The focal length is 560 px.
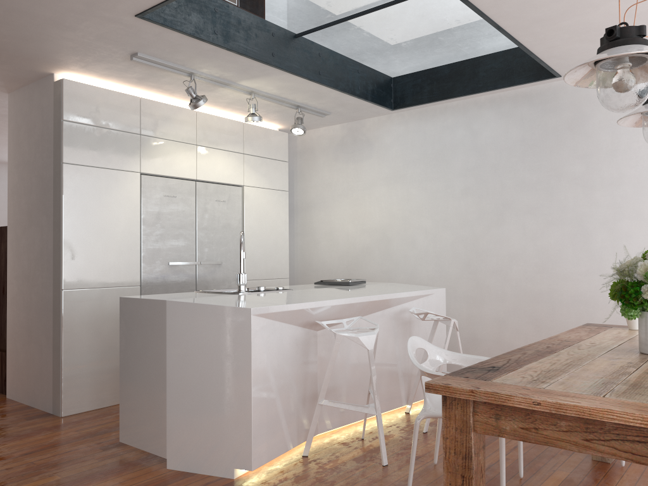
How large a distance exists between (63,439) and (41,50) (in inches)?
99.1

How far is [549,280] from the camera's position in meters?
4.46

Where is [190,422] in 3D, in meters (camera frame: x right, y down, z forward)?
(-0.71, 0.95, 2.96)

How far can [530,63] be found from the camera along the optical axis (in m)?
4.45

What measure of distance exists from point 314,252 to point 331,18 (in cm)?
267

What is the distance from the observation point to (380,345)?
3.86 meters

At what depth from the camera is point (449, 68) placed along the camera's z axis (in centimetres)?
489

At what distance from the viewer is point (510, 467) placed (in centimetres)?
299

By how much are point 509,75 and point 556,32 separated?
42.6 inches

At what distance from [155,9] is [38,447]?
2651 millimetres

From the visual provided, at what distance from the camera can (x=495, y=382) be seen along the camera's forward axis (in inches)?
68.5

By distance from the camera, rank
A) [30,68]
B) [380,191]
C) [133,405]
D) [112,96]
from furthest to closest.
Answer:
1. [380,191]
2. [112,96]
3. [30,68]
4. [133,405]

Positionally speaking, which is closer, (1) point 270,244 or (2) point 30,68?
(2) point 30,68

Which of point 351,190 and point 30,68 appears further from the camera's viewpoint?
point 351,190

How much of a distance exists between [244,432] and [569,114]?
3415 mm

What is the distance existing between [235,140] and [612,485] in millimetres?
4062

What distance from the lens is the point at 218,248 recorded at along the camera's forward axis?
203 inches

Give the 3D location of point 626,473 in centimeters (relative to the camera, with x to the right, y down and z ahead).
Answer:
(156, 119, 290)

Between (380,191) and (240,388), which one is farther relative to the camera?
(380,191)

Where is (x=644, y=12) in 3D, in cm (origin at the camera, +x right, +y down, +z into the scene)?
(183, -131, 320)

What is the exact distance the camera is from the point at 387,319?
3.92m

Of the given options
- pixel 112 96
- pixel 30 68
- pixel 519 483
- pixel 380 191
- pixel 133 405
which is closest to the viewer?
pixel 519 483

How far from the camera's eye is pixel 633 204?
410cm
